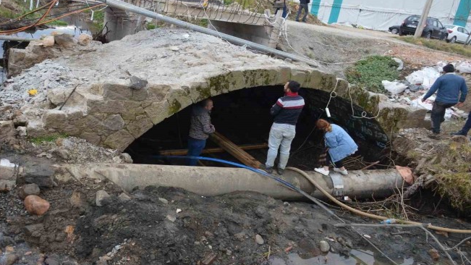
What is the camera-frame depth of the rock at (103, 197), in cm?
496.1
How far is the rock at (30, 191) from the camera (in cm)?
489.8
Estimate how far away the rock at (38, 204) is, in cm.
476.6
